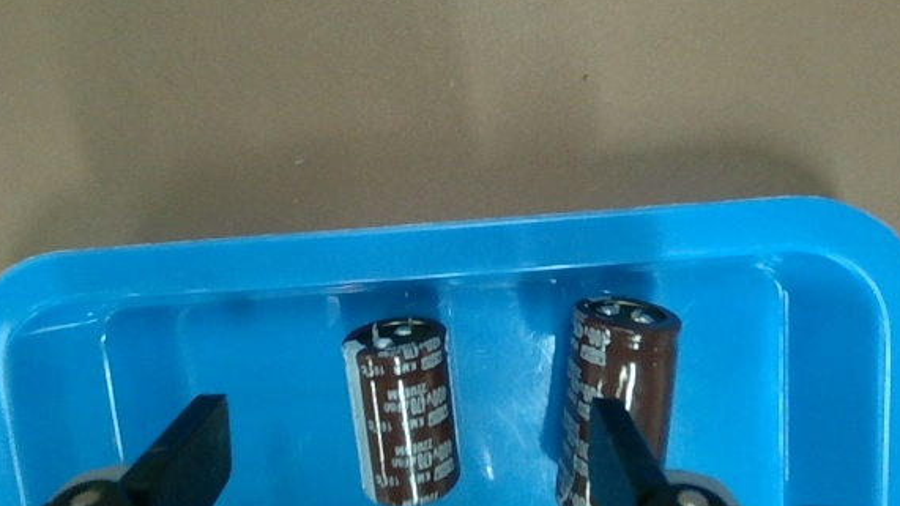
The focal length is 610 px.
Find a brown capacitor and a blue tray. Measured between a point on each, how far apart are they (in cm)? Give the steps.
Brown capacitor: pixel (396, 358), depth ≈ 16.3 cm
Blue tray: pixel (798, 295), depth ≈ 18.1 cm
Gap in the image plane ≈ 11.9 cm
Depth gap = 18.1 - 16.3 = 1.8 cm
Total distance = √(gap in the image plane² + depth gap²) = √(11.9² + 1.8²) = 12.0 cm
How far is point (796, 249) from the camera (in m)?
0.154
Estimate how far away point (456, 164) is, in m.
0.187
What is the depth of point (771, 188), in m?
0.185
